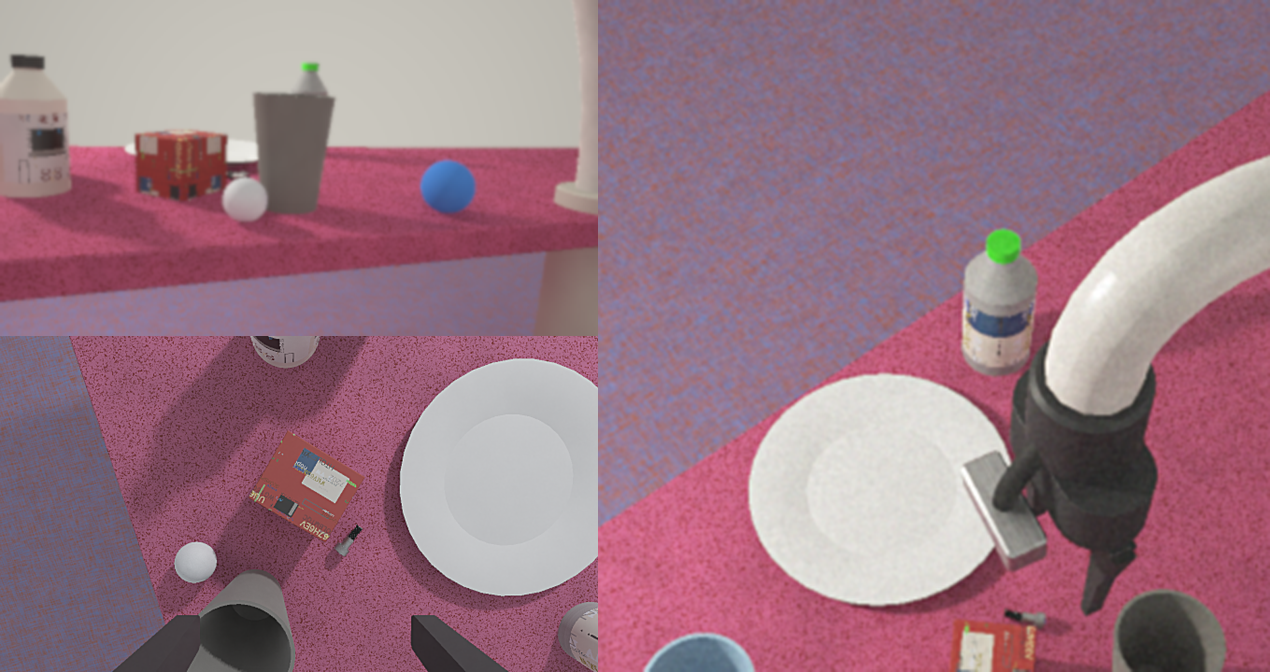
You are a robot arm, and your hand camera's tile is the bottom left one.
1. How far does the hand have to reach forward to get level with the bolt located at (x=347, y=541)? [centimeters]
22.1 centimeters along the approach axis.
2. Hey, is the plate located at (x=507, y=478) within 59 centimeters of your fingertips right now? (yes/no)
yes
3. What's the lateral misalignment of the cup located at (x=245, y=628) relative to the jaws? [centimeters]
5.3 centimeters left, more or less.
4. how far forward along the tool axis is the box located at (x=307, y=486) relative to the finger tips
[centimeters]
Something like 16.7 centimeters.
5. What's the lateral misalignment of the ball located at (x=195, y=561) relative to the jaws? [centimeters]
Probably 9.6 centimeters left.
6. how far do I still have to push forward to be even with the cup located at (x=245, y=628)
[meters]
0.214 meters or so.
